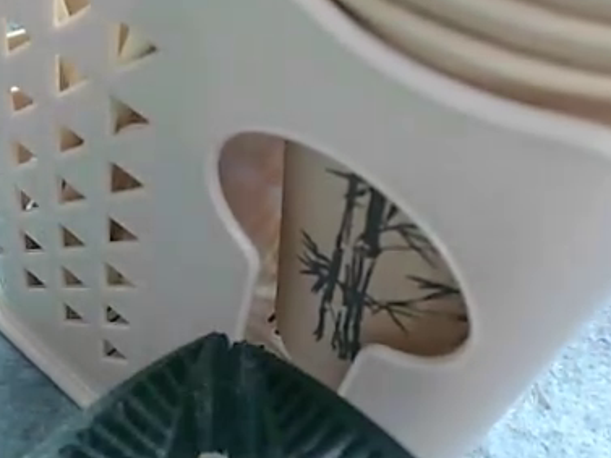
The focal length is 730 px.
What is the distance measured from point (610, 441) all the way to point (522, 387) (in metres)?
0.156

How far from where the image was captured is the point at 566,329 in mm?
102

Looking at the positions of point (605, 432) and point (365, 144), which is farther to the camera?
point (605, 432)

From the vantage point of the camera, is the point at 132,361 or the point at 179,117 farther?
the point at 132,361

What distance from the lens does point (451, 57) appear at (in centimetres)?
8.1

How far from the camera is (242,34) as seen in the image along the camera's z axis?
0.323 ft

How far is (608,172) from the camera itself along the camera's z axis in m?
0.078

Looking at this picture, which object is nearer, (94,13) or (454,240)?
(454,240)

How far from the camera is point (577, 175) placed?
0.262 ft

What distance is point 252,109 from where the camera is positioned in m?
0.105

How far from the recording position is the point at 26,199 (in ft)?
0.568

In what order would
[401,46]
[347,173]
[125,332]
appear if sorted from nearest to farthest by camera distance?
[401,46]
[347,173]
[125,332]

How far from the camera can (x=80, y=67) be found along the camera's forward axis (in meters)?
0.127

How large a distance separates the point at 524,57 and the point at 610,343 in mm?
228

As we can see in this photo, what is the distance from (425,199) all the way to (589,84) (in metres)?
0.024

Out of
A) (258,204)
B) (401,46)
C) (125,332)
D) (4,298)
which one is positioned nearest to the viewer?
(401,46)

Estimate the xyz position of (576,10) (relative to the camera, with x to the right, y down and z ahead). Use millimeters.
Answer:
(27, -22, 73)

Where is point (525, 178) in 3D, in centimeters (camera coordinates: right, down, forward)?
(2.5, -0.6, 8.3)

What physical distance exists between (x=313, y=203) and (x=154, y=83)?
32mm

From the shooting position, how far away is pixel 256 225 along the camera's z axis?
12.9 centimetres

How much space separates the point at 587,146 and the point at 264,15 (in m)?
0.043

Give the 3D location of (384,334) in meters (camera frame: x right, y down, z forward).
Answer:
(0.013, 0.018, 0.124)
